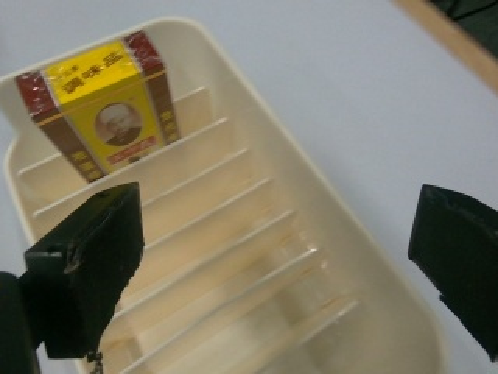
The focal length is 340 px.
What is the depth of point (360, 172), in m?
0.273
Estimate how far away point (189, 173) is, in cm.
21.3
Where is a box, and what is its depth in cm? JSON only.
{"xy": [97, 98], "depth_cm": 14.3}
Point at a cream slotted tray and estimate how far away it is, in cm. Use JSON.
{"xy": [271, 232], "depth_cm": 18.9}
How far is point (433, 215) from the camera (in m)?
0.083
